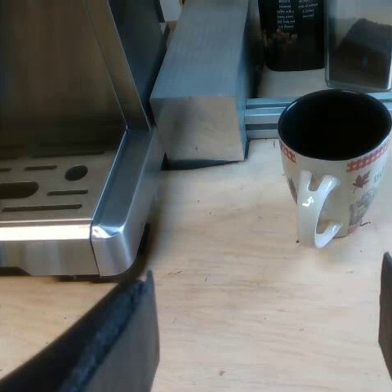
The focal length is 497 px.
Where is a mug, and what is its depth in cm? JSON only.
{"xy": [356, 188], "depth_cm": 36.0}
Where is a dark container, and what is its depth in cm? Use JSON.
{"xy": [291, 34], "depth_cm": 56.2}
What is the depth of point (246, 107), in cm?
50.6
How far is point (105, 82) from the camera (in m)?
0.435
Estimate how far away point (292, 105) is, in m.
0.382
